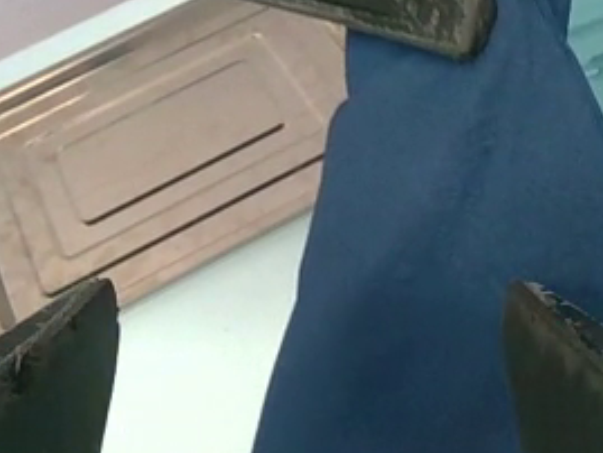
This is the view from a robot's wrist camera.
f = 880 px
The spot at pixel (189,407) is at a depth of 55.7 centimetres.
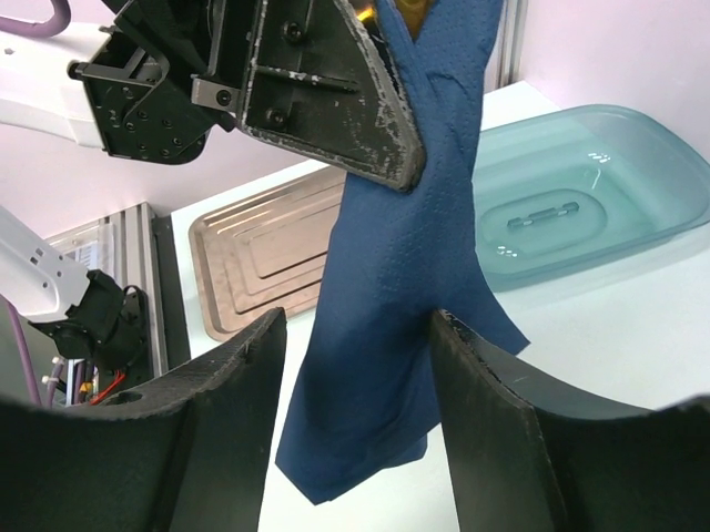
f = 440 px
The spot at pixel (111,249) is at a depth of 72.3 centimetres.
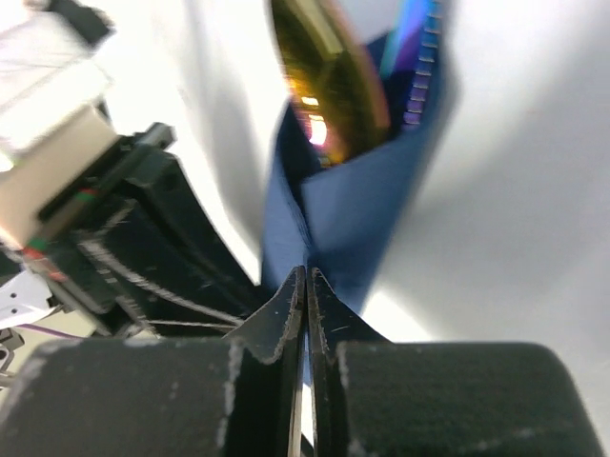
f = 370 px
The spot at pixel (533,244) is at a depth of 9.1 centimetres.
